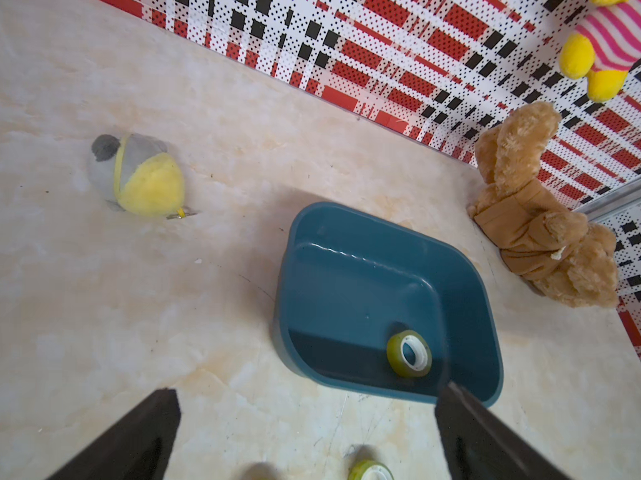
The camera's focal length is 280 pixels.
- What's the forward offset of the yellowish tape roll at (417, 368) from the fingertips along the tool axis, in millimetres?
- 151 millimetres
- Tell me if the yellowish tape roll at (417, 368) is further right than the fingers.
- yes
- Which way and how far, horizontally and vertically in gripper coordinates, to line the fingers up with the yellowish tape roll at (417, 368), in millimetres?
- right 120 millimetres, down 161 millimetres
